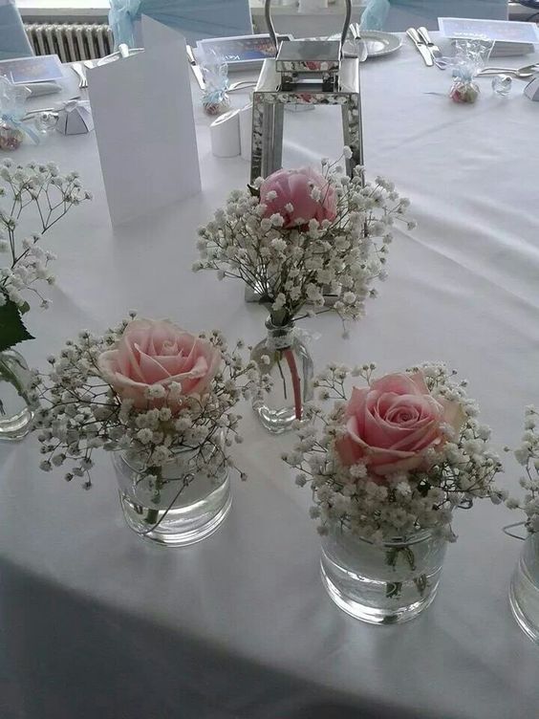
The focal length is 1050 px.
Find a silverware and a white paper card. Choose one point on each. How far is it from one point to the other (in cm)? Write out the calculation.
Silverware: at (513, 72), depth ≈ 144.5 cm
White paper card: at (146, 125), depth ≈ 112.1 cm
Difference across the image ≈ 48.9 cm
Depth difference = 144.5 − 112.1 = 32.4 cm
Total distance = √(difference across the image² + depth difference²) = √(48.9² + 32.4²) = 58.7 cm
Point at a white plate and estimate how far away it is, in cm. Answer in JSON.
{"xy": [373, 43], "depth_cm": 153.4}
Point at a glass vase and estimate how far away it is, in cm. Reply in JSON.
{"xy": [381, 575], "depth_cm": 80.9}
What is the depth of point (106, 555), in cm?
86.4
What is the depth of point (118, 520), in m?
0.88
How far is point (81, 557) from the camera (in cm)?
86.3
